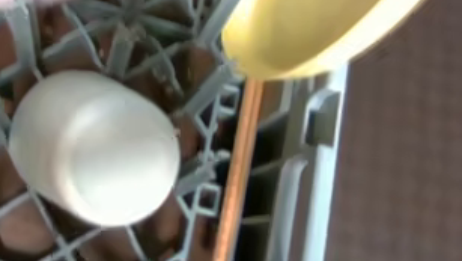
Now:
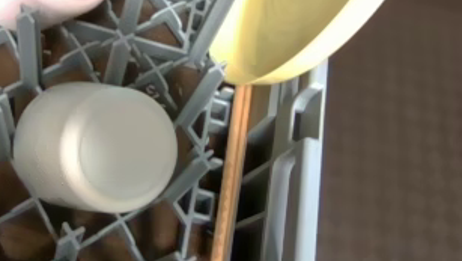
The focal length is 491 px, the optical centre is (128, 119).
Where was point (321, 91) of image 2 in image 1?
[339, 92]
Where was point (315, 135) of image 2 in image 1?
[329, 139]
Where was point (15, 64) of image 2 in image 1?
[12, 46]
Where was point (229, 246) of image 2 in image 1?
[233, 244]
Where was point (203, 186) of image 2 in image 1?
[210, 178]
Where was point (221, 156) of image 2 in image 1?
[229, 147]
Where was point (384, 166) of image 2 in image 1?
[401, 157]
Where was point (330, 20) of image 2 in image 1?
[355, 21]
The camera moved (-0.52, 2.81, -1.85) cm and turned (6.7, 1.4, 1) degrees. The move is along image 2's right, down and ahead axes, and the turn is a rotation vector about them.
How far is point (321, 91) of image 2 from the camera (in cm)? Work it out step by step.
Same point in image 1: (339, 92)
Lens distortion: small
Without the rotation = (339, 92) rotated by (-6.7, -1.4, -1) degrees = (325, 146)
Disparity in y = 146 − 91 = 55 px
Pixels from centre = 146 − 119 = 27 px
Depth = (focal length × move down − pixels from centre × move ahead) / disparity = (491 × 2.81 − 27 × (-1.85)) / 55 = (1379.71 − (-49.95)) / 55 = 1429.66 / 55 = 26.0 cm
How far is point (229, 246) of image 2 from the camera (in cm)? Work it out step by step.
Same point in image 1: (233, 244)
Lens distortion: small
Without the rotation = (233, 244) rotated by (-6.7, -1.4, -1) degrees = (227, 305)
Disparity in y = 305 − 246 = 59 px
Pixels from centre = 305 − 119 = 186 px
Depth = (focal length × move down − pixels from centre × move ahead) / disparity = (491 × 2.81 − 186 × (-1.85)) / 59 = (1379.71 − (-344.1)) / 59 = 1723.81 / 59 = 29.2 cm
